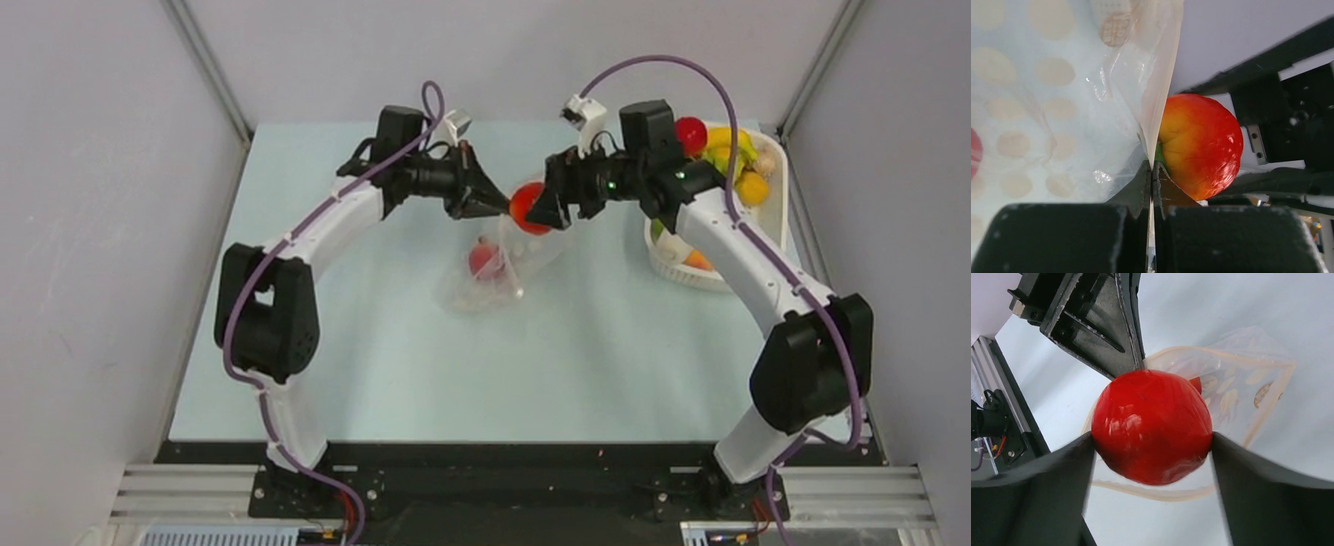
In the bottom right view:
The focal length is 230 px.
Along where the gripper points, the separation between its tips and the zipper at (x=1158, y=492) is 0.050 m.
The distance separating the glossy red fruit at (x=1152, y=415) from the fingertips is 0.039 m.
